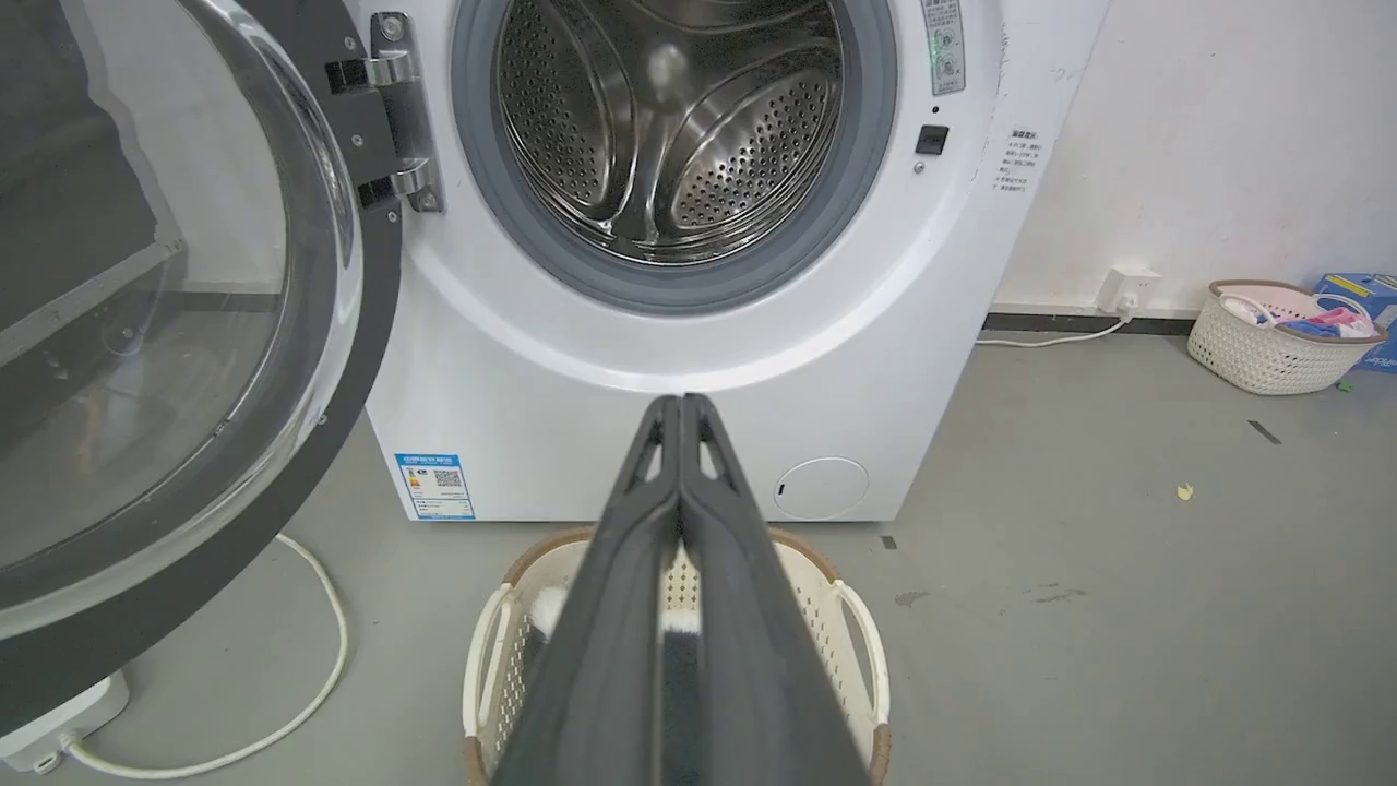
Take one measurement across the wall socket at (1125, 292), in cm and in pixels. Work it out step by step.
True span ≈ 11.8 cm
Edges: (1115, 315), (1139, 262)
Span in pixels = √((1139 - 1115)² + (315 - 262)²) = 58 px
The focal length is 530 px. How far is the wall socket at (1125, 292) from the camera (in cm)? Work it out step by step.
Distance = focal length × true span / span in pixels = 530 × 11.8 / 58 = 107.8 cm
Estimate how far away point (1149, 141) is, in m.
0.93
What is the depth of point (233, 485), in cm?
25.7
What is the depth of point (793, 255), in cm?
47.8
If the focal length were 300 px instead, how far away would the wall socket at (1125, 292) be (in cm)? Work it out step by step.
Distance = focal length × true span / span in pixels = 300 × 11.8 / 58 = 61.0 cm
